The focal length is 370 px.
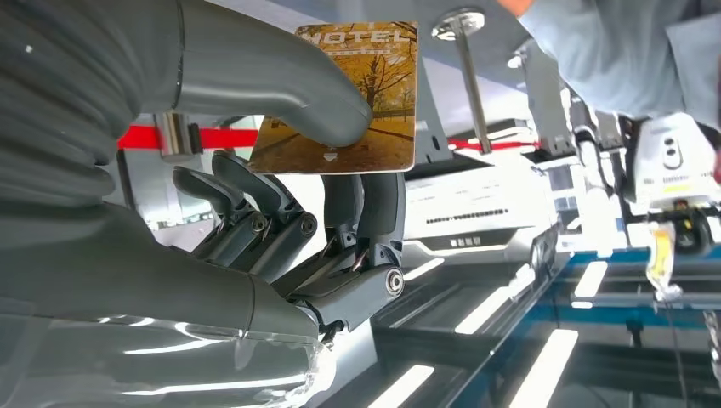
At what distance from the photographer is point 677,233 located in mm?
1236

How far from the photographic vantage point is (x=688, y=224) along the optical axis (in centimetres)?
121.1

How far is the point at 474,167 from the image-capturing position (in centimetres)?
101.6

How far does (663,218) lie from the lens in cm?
125.0

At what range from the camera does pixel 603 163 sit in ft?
4.420

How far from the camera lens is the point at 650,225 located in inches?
50.50
